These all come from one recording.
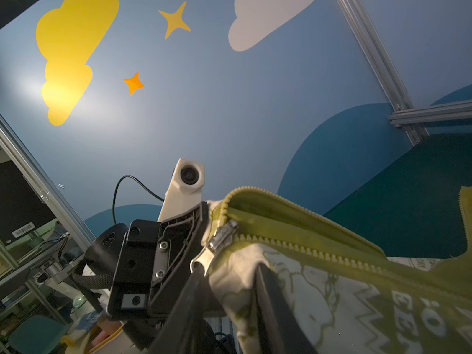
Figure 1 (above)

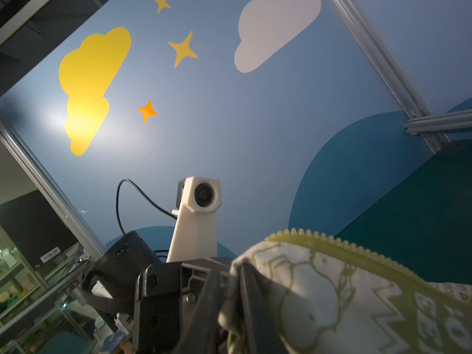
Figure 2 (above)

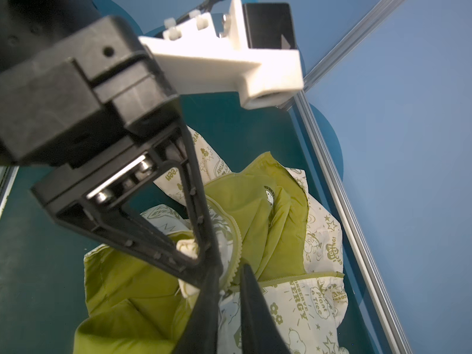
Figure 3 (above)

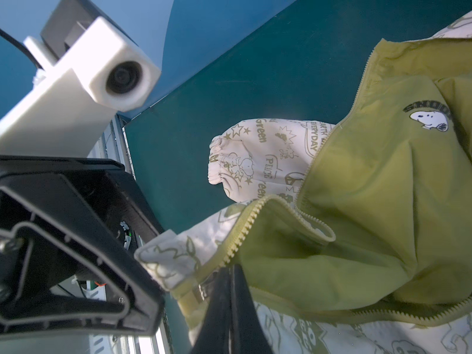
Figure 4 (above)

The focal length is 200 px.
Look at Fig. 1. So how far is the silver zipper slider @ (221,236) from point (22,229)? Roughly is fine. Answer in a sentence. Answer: My estimate is 86 cm.
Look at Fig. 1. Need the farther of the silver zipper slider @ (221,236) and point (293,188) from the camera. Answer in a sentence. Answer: The more distant is point (293,188).
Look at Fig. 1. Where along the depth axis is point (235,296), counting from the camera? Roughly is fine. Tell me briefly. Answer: About 9 cm from the camera.
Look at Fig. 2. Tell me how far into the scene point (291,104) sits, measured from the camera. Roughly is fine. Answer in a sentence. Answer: It's 62 cm away.
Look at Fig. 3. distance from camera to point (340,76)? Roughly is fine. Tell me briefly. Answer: Looks like 65 cm.
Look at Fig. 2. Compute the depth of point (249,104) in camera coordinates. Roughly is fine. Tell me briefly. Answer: 61 cm from the camera.
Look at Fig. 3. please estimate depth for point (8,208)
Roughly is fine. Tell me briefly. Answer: 25 cm, roughly.
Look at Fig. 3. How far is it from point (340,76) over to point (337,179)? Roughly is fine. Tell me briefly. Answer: About 32 cm.
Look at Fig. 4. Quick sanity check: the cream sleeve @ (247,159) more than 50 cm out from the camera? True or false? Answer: false
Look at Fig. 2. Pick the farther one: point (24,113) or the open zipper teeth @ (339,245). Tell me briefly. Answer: Point (24,113), I'd say.
